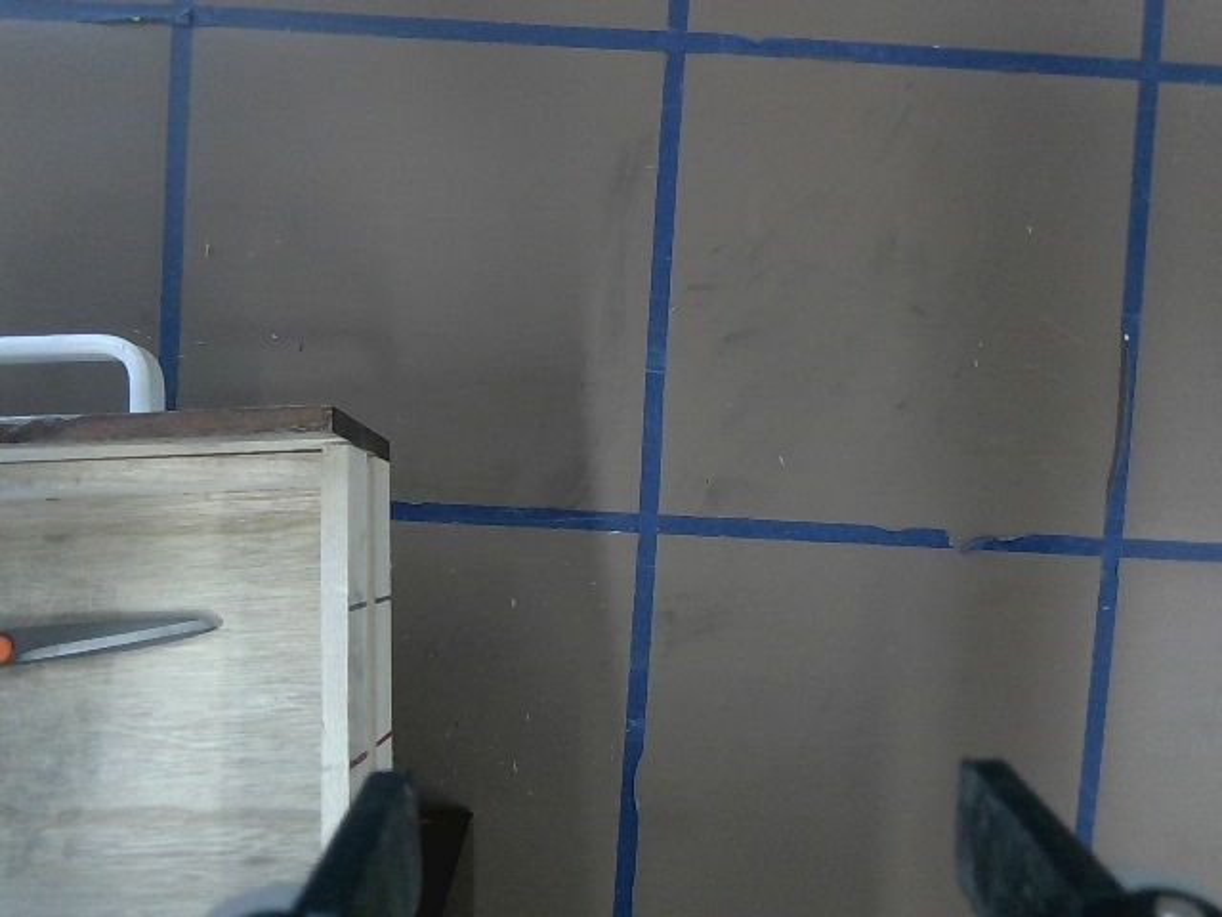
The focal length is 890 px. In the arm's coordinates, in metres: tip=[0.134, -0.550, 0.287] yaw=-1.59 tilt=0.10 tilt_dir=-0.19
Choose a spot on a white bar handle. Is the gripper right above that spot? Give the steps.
White bar handle: pixel (27, 348)
Spot straight below the gripper: (634, 574)
Gap right in the image: about -0.219 m
Gap up in the image: about 0.103 m
Image right, in the arm's axes = (cos(yaw), sin(yaw)) = (cos(-1.59), sin(-1.59)) = (-0.019, -1.000)
Image up, in the arm's axes = (-sin(yaw), cos(yaw)) = (1.000, -0.019)
Move = gap right * image right + gap up * image up = -0.219 * (-0.019, -1.000) + 0.103 * (1.000, -0.019) = (0.107, 0.217) m
Target = tip + move = (0.134, -0.550) + (0.107, 0.217) = (0.241, -0.333) m
Length of the move = sqrt(0.107^2 + 0.217^2) = 0.242 m
Lined up (within 0.02 m)? 0.242 >= 0.02, so no
